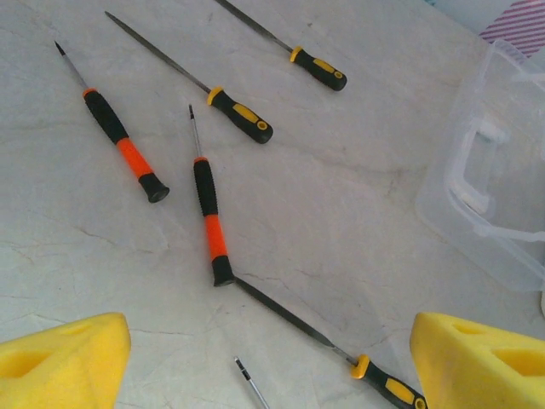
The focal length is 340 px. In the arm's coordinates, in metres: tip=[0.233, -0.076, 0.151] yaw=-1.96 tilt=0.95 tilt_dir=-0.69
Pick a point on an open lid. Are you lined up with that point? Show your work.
Open lid: pixel (502, 196)
Spot straight below the gripper: (186, 349)
Error right in the picture ≈ 0.330 m
Error up in the picture ≈ 0.156 m
Picture right, in the arm's axes = (cos(yaw), sin(yaw)) = (cos(-1.96), sin(-1.96)) = (-0.379, -0.925)
Picture up, in the arm's axes = (-sin(yaw), cos(yaw)) = (0.925, -0.379)
Move = error right × picture right + error up × picture up = 0.330 × (-0.379, -0.925) + 0.156 × (0.925, -0.379) = (0.019, -0.364) m
Goal = tip + move = (0.233, -0.076) + (0.019, -0.364) = (0.252, -0.440) m
Length of the move = √(0.019² + (-0.364)²) = 0.364 m
Lined up (within 0.02 m)? 0.364 ≥ 0.02, so no
